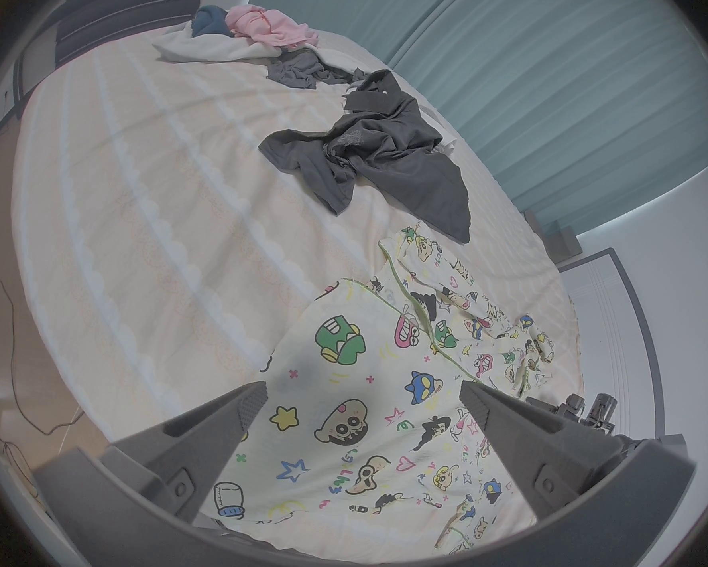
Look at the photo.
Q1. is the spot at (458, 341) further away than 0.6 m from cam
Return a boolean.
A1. false

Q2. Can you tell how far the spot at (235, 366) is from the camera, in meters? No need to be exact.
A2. 0.15 m

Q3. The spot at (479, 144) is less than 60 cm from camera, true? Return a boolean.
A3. false

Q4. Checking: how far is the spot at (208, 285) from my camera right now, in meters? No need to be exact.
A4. 0.16 m

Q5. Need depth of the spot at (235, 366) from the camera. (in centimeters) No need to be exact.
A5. 15 cm

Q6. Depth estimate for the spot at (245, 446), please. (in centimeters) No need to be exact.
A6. 13 cm

